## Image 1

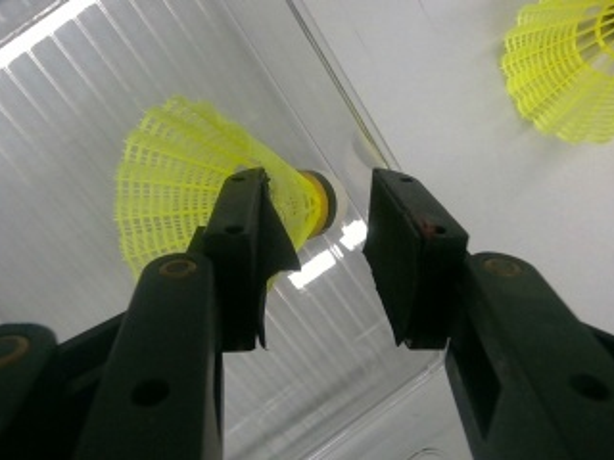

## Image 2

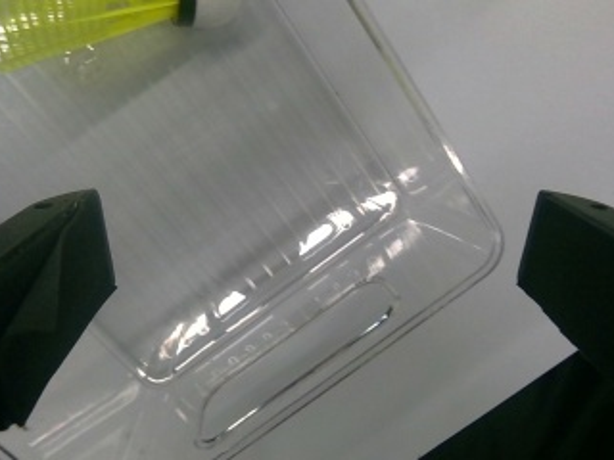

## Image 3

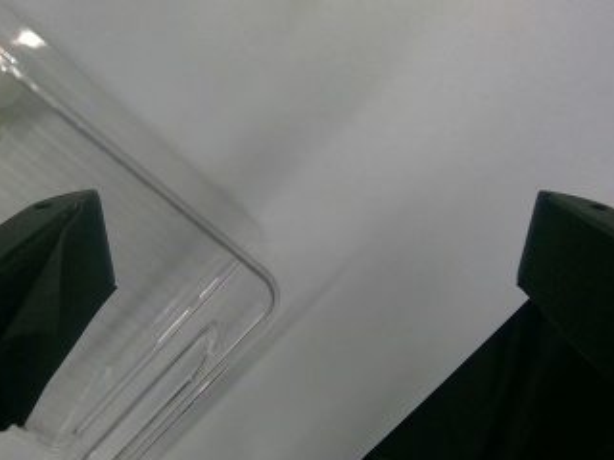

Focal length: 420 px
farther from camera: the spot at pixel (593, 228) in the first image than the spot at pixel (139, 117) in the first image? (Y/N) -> Y.
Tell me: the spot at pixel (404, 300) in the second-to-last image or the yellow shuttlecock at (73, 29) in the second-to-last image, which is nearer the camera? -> Pretty sure it's the yellow shuttlecock at (73, 29) in the second-to-last image.
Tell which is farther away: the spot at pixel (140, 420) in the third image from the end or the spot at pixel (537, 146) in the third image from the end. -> Probably the spot at pixel (537, 146) in the third image from the end.
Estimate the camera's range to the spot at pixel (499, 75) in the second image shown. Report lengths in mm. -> That's 189 mm.
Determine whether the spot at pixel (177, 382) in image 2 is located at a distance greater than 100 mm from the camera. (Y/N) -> Y.
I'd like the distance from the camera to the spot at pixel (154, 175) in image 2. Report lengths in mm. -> About 177 mm.
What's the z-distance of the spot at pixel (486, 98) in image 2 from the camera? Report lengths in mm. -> Close to 191 mm.
